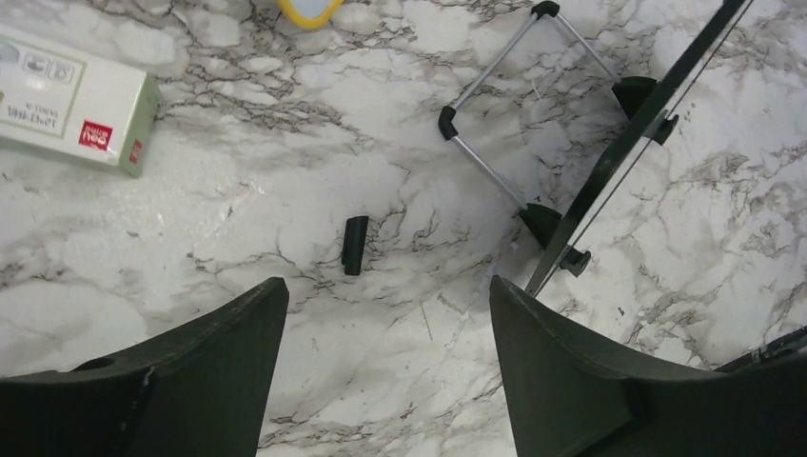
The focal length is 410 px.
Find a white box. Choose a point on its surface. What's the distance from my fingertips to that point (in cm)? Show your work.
Where the fingertips would meet: pixel (387, 285), depth ≈ 14.9 cm
White box: pixel (79, 100), depth ≈ 20.6 cm
Ahead = object depth - fingertip depth = 20.6 - 14.9 = 5.7 cm
Right of the fingertips ≈ -15.8 cm
Down from the fingertips ≈ -8.6 cm
Total distance = sqrt(ahead^2 + right^2 + down^2) = sqrt(5.7^2 + (-15.8)^2 + (-8.6)^2) = 18.9 cm
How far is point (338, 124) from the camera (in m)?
0.287
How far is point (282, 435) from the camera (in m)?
0.268
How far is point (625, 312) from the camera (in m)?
0.379
